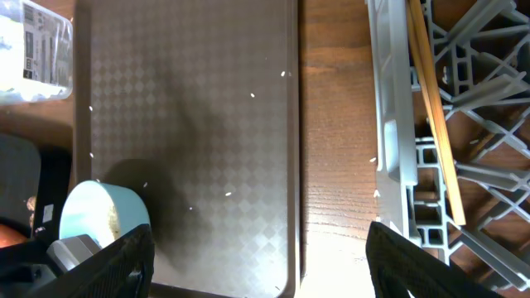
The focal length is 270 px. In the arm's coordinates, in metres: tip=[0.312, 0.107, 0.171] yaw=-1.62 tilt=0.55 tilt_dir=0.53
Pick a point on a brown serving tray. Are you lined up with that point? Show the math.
Brown serving tray: at (186, 137)
Going straight down, the gripper lands at: (322, 187)
Gap right in the picture ≈ -0.154 m
Gap up in the picture ≈ 0.052 m
Picture right, in the arm's axes = (cos(yaw), sin(yaw)) = (cos(-1.62), sin(-1.62)) = (-0.049, -0.999)
Picture up, in the arm's axes = (-sin(yaw), cos(yaw)) = (0.999, -0.049)
Move = gap right × picture right + gap up × picture up = -0.154 × (-0.049, -0.999) + 0.052 × (0.999, -0.049) = (0.059, 0.151) m
Goal = tip + move = (0.312, 0.107) + (0.059, 0.151) = (0.371, 0.258) m
Length of the move = √(0.059² + 0.151²) = 0.162 m
Lined up (within 0.02 m)? 0.162 ≥ 0.02, so no
